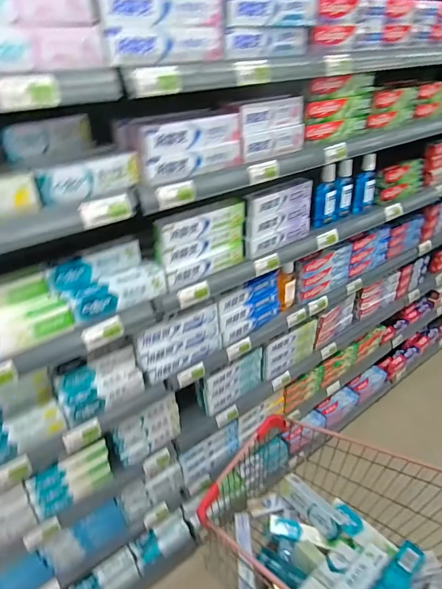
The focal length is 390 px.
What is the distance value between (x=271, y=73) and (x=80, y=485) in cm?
103.7

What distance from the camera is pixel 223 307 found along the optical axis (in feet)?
3.333

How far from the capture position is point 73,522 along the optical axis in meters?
1.004

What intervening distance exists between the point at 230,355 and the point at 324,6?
85.0cm

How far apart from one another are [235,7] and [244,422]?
44.44 inches

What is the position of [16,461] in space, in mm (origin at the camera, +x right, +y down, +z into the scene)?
(-424, 345, 813)

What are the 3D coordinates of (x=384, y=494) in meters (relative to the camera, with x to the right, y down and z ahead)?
(0.401, 0.492, 0.966)

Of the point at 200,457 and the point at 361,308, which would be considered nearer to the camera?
the point at 200,457

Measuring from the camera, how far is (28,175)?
626mm

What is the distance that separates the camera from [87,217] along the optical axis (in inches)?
27.16

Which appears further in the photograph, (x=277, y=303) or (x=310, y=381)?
(x=310, y=381)

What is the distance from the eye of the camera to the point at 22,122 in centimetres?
70.9

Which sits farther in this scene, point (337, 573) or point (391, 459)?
point (391, 459)

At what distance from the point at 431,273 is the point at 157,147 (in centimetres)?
147.1

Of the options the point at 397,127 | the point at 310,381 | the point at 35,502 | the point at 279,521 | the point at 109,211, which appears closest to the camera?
the point at 109,211

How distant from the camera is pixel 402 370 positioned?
1.834 meters

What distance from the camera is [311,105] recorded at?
3.027 feet

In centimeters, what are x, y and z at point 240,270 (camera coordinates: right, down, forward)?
(4.9, -6.2, 100.4)

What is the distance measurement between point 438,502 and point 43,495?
2.967 feet

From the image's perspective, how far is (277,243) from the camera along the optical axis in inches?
40.63

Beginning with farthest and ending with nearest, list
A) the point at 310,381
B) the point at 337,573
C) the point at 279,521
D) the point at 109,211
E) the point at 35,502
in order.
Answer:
the point at 310,381
the point at 279,521
the point at 35,502
the point at 337,573
the point at 109,211

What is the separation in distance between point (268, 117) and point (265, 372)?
0.763 m

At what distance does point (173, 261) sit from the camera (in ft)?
2.854
